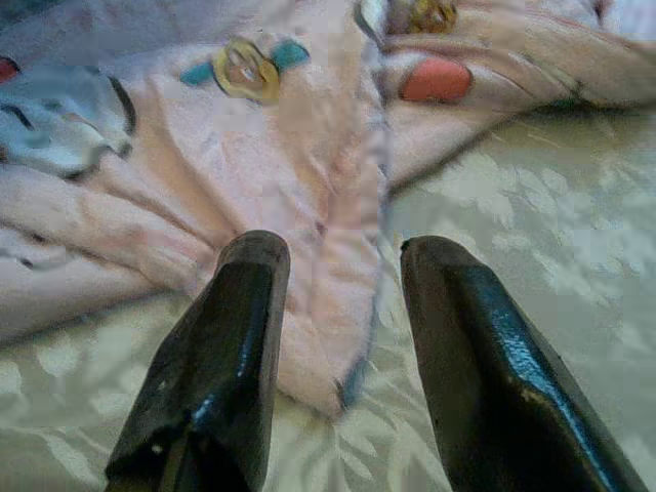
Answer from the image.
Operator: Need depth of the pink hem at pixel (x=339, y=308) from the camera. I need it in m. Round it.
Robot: ~0.29 meters
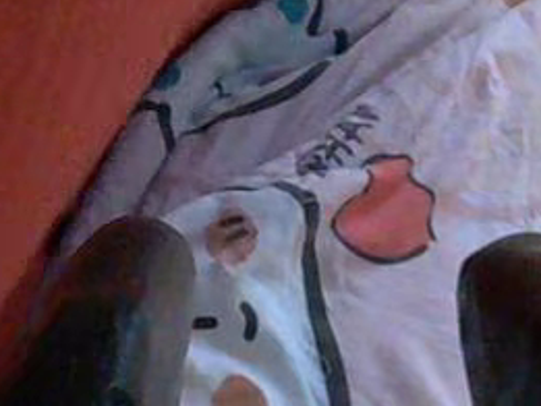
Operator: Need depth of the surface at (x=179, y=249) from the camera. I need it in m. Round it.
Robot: ~0.11 meters
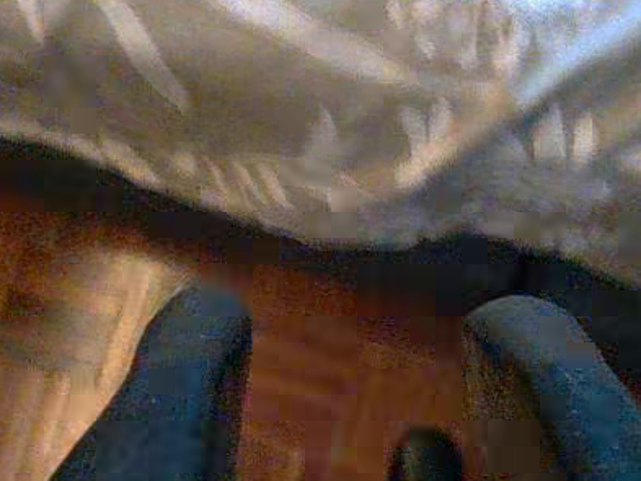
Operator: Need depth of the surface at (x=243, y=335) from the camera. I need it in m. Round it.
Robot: ~0.09 meters
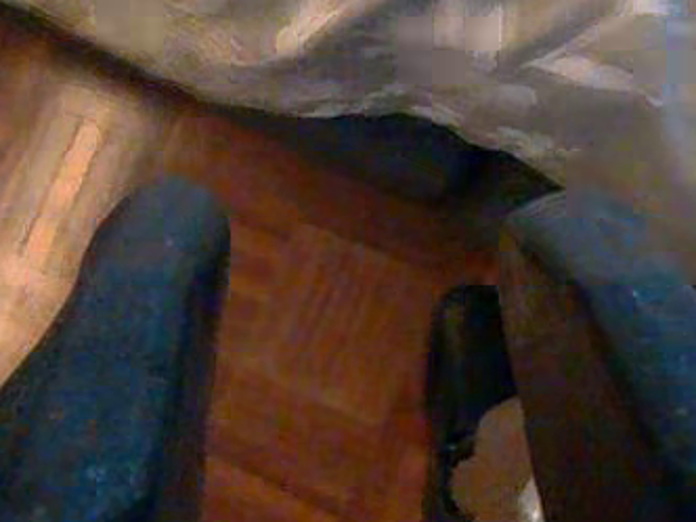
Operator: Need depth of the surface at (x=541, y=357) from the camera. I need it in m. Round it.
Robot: ~0.09 meters
